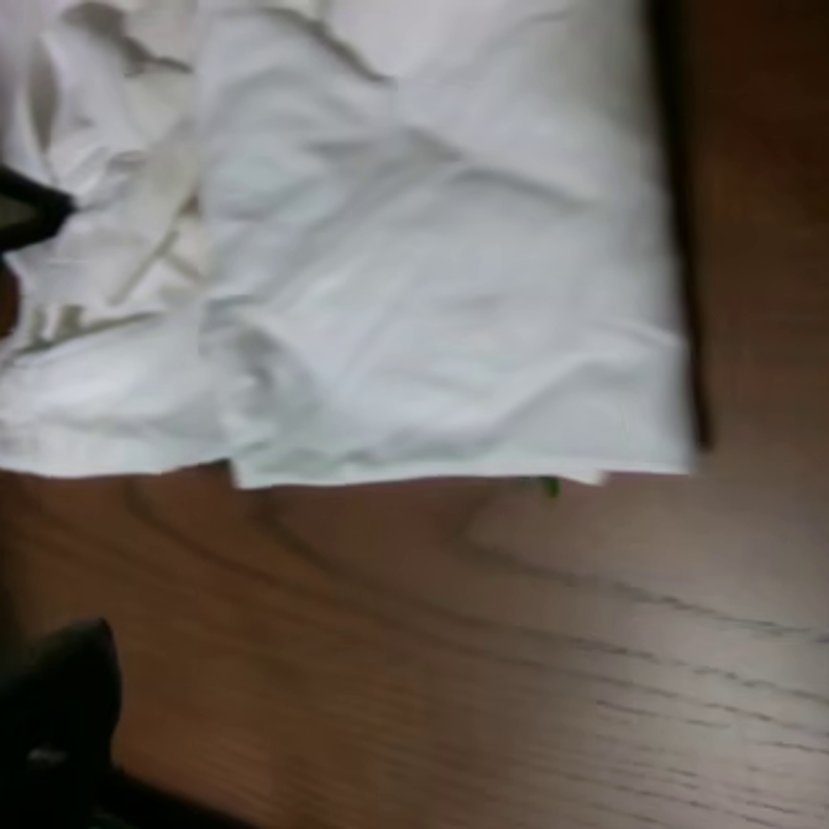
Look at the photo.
Question: how far from the white cloth near (295, 196) are the gripper tips right now
I need it in cm.
Answer: Looks like 20.4 cm.

